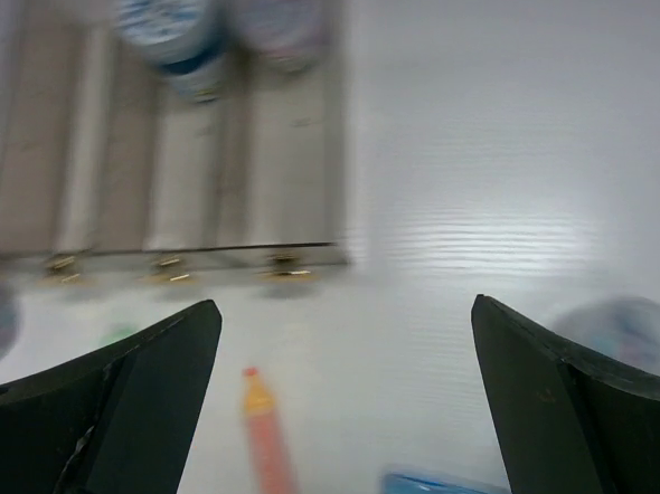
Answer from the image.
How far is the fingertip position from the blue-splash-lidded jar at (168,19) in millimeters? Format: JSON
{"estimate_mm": 250}

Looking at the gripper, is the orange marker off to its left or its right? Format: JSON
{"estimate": "left"}

